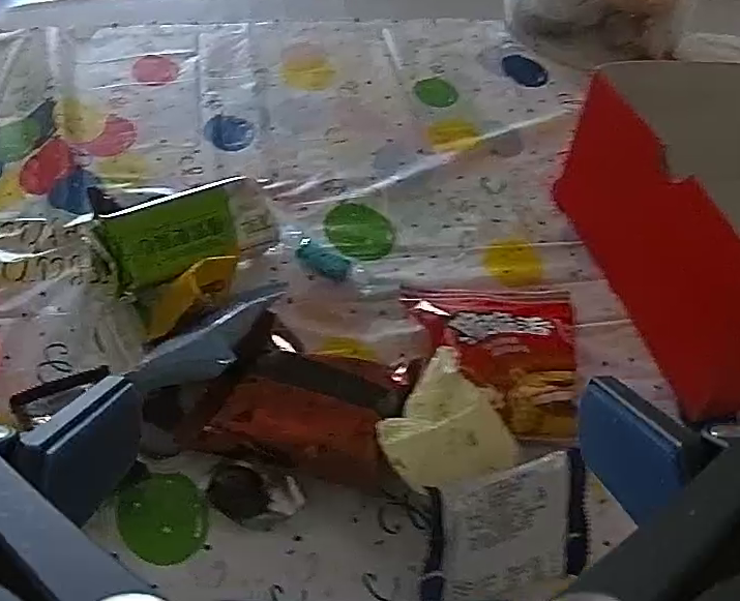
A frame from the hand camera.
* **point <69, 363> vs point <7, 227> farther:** point <7, 227>
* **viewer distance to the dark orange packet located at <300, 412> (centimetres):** 35.1
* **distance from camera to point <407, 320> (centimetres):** 44.5
